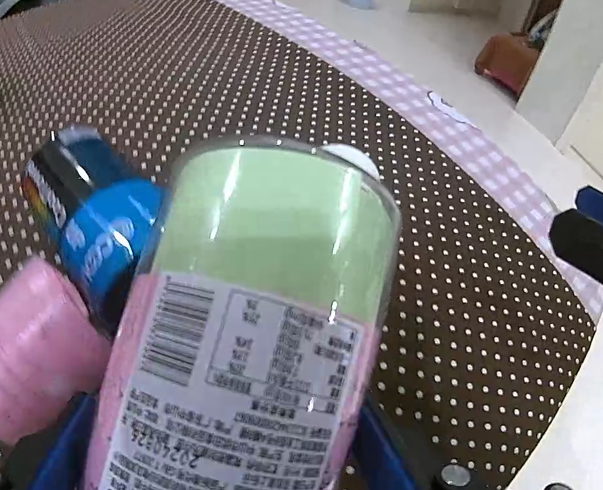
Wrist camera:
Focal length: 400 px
(1) Depth check: which is nearer the camera, the blue cup located at (96, 238) or the spot at (297, 444)?
Solution: the spot at (297, 444)
(2) Which would the camera see as farther away: the white label located at (234, 389) or the pink cup located at (23, 348)?
Solution: the pink cup
(3) I'd like the distance from the camera to the spot at (35, 360).
Solution: It's roughly 11.3 cm from the lens.
